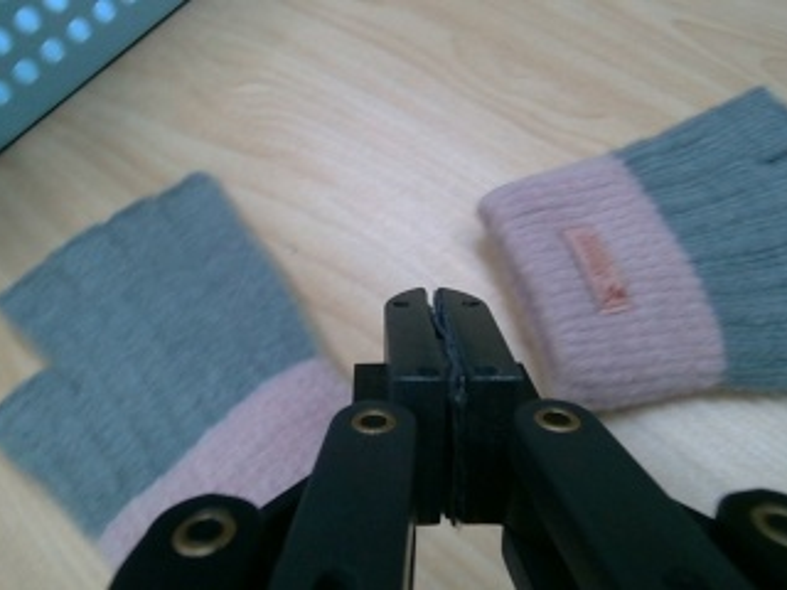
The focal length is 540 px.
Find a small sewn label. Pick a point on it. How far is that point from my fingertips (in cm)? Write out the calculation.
Where the fingertips would meet: at (427, 335), depth ≈ 11.2 cm
Small sewn label: at (598, 264), depth ≈ 16.7 cm
Ahead = object depth - fingertip depth = 16.7 - 11.2 = 5.5 cm
Right of the fingertips ≈ 5.8 cm
Down from the fingertips ≈ -1.8 cm
Distance = √(ahead² + right² + down²) = √(5.5² + 5.8² + (-1.8)²) = 8.2 cm
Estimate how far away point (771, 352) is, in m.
0.15
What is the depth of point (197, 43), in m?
0.26
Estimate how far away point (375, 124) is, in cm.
22.2
